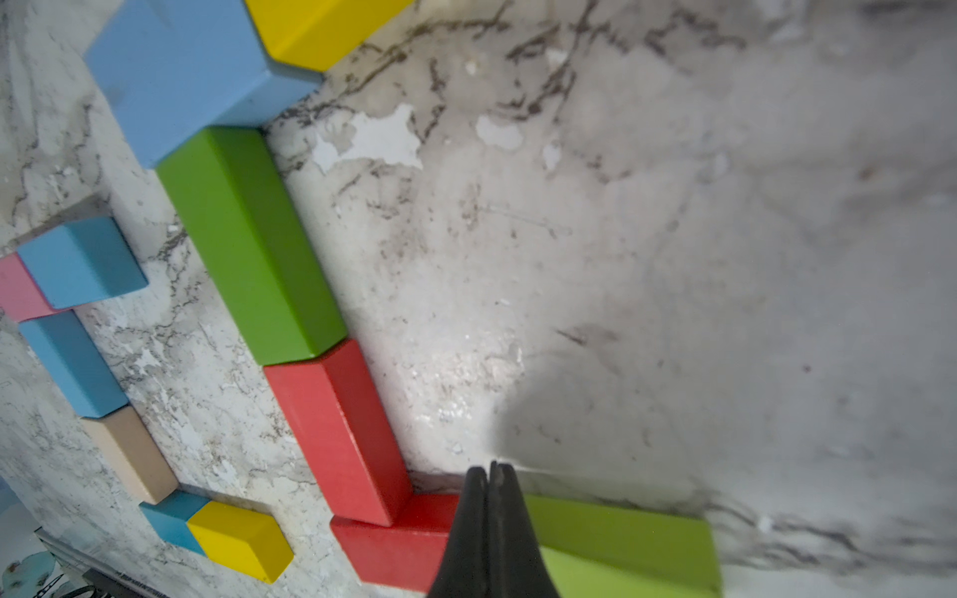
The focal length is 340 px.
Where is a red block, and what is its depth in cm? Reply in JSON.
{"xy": [324, 389], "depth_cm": 10.0}
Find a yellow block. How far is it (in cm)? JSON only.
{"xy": [240, 538], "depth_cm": 17.4}
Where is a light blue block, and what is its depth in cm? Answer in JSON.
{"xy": [184, 69], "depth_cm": 7.7}
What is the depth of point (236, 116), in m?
0.081
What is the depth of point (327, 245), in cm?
9.9
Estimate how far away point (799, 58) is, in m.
0.051
